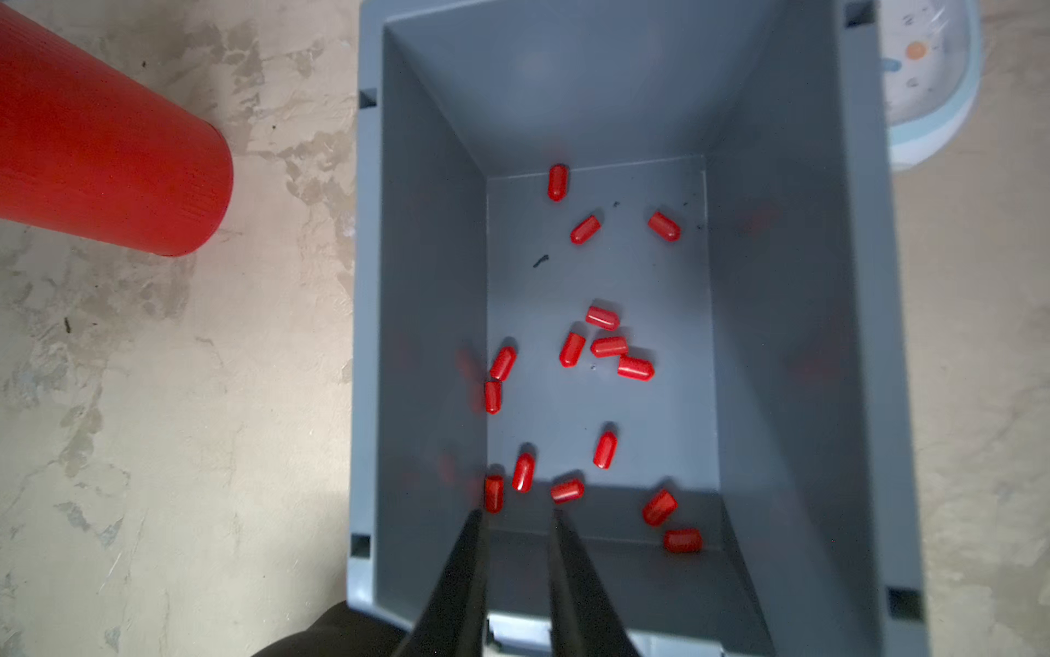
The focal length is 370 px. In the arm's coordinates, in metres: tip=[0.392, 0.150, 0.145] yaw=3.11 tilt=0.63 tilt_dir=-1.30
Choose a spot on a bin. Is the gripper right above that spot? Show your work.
Bin: at (431, 284)
Going straight down, the gripper lands at: (566, 447)
Gap right in the image ≈ -0.051 m
Gap up in the image ≈ 0.075 m
Image right, in the arm's axes = (cos(yaw), sin(yaw)) = (cos(3.11), sin(3.11)) = (-1.000, 0.032)
Image up, in the arm's axes = (-sin(yaw), cos(yaw)) = (-0.032, -1.000)
Move = gap right · image right + gap up · image up = -0.051 · (-1.000, 0.032) + 0.075 · (-0.032, -1.000) = (0.049, -0.077) m
Goal = tip + move = (0.392, 0.150) + (0.049, -0.077) = (0.441, 0.073) m
Length of the move = √(0.049² + (-0.077)²) = 0.091 m
Lined up (within 0.02 m)? 0.091 ≥ 0.02, so no
